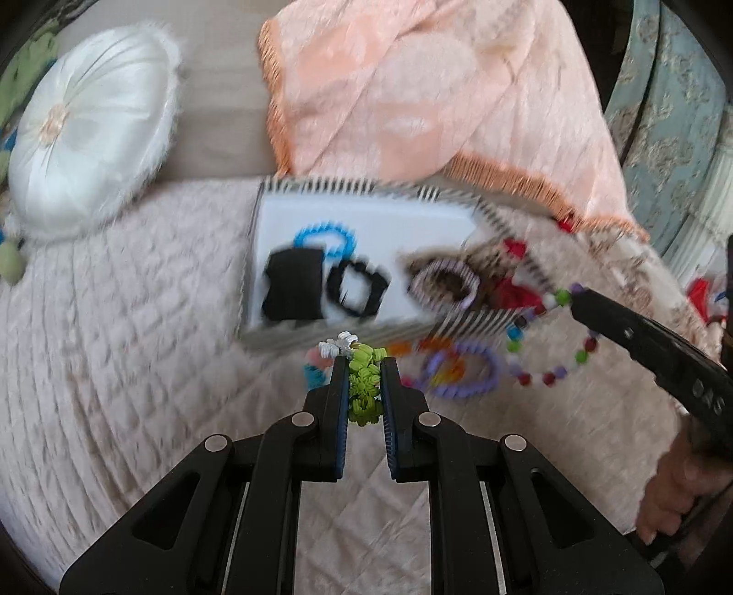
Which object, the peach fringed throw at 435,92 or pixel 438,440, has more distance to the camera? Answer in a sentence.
Of the peach fringed throw at 435,92 and pixel 438,440, the camera is farther from the peach fringed throw at 435,92.
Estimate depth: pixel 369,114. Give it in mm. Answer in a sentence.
Looking through the camera, pixel 369,114 is about 375 millimeters away.
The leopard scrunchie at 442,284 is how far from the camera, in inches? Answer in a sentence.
The leopard scrunchie at 442,284 lies at roughly 10.6 inches from the camera.
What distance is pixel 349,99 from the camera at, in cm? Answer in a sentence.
The camera sees pixel 349,99 at a depth of 34.6 centimeters.
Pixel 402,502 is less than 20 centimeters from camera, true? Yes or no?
yes
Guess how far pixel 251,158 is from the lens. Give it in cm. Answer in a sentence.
Measured from the camera, pixel 251,158 is 41.7 centimeters away.
